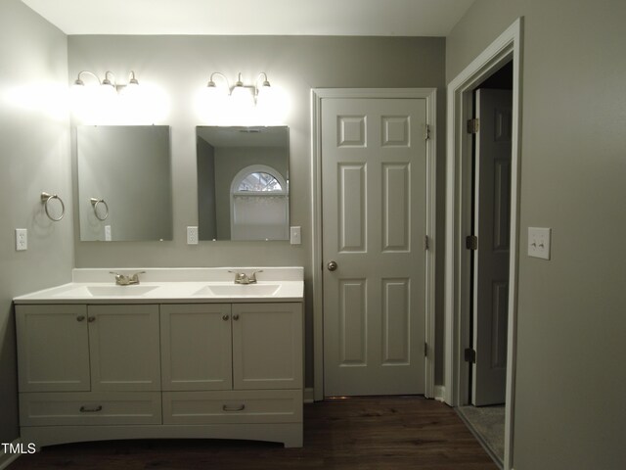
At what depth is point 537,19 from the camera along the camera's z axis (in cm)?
124

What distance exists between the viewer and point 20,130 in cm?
173

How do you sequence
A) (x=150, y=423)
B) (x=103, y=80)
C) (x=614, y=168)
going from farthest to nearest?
1. (x=103, y=80)
2. (x=150, y=423)
3. (x=614, y=168)

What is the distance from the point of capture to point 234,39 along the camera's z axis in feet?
6.79

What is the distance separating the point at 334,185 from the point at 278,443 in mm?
1631

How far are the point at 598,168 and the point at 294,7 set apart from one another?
1732 mm

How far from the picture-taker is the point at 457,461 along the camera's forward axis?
1.65 metres

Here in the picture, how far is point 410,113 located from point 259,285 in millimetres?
1566

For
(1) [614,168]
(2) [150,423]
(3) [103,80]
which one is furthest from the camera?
(3) [103,80]

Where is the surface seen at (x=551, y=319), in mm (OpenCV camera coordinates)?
(937, 333, 1202)

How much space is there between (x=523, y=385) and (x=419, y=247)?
998mm

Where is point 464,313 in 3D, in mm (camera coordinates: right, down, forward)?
(1013, 528, 2047)

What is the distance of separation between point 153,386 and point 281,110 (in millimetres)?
1872

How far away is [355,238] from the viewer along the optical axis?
7.02 feet

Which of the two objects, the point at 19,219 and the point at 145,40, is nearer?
the point at 19,219

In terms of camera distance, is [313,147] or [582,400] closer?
[582,400]

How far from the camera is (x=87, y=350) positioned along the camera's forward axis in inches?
66.0

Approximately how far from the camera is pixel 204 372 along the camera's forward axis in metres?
1.69

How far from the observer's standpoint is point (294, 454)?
1.70m

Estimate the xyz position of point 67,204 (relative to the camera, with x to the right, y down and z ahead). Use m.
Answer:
(-1.67, -0.21, 2.07)

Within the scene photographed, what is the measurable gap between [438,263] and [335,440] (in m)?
1.30

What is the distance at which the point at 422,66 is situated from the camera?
2.11 metres

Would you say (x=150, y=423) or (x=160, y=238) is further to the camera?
(x=160, y=238)
